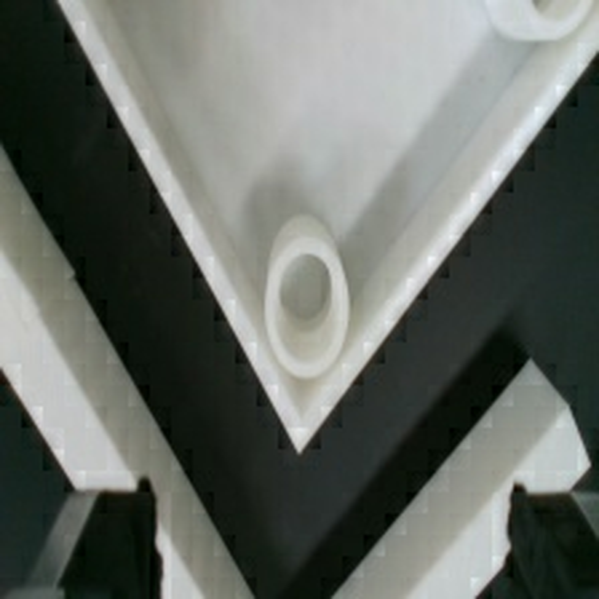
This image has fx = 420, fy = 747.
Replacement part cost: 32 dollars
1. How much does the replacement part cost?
The replacement part costs 32 dollars.
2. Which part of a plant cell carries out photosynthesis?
The chloroplast
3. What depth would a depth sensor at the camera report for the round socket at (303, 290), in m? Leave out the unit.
0.196
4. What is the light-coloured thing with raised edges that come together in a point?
It looks like the corner of a shallow white tray or board with a raised rim.
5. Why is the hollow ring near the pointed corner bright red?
It isn't red; the ring near the corner is white.
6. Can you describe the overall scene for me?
A white, raised-edge piece with short hollow tubes on it points toward the bottom of the view, set against a dark surface. Pale bars run diagonally on either side, and dark gripper fingers show at the lower left and right edges.
